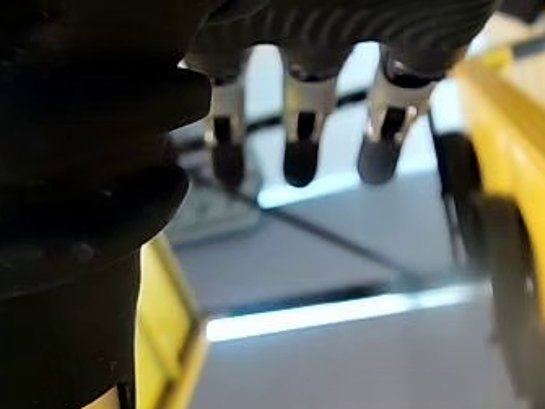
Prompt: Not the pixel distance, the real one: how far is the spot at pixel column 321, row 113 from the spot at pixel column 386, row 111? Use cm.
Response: Estimated: 2.2 cm.

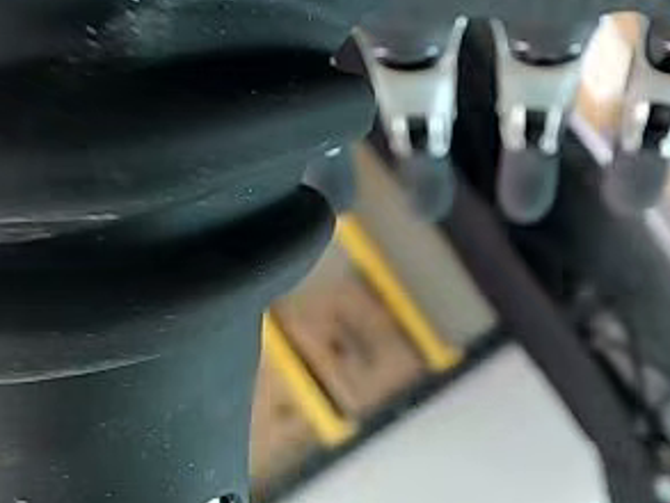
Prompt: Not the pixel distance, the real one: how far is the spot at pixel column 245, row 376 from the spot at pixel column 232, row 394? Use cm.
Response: Estimated: 0.3 cm.

